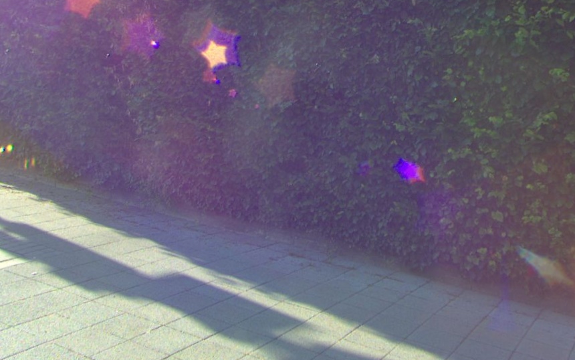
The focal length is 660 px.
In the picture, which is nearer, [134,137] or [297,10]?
[297,10]

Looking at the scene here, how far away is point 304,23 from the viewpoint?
19.3 ft

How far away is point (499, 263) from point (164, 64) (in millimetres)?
3667

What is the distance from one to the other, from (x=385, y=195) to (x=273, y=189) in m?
1.18

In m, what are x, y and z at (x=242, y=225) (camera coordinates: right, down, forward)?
(-0.45, 0.43, 6.61)

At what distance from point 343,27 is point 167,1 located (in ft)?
6.47

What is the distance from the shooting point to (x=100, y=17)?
23.0 ft

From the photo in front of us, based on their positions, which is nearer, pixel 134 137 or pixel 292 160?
pixel 292 160

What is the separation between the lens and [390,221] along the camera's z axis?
5.76 m

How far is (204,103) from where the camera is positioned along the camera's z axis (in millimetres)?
6516

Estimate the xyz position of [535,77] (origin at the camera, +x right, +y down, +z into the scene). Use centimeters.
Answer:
(189, -75, 500)

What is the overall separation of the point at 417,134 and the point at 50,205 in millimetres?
3817

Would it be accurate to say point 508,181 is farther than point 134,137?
No

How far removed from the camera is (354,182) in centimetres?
584

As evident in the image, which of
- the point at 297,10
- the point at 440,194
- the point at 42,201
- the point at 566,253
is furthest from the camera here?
the point at 42,201

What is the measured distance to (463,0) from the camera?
5174 mm

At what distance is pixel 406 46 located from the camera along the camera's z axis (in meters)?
5.47

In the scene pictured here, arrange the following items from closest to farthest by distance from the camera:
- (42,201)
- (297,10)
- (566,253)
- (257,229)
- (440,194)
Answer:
(566,253), (440,194), (297,10), (257,229), (42,201)

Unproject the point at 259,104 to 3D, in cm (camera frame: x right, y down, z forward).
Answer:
(-27, -69, 620)

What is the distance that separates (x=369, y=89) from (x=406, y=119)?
1.42 ft

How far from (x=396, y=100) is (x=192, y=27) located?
2.22 meters

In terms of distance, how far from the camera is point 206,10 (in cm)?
628

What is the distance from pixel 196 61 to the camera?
21.2ft
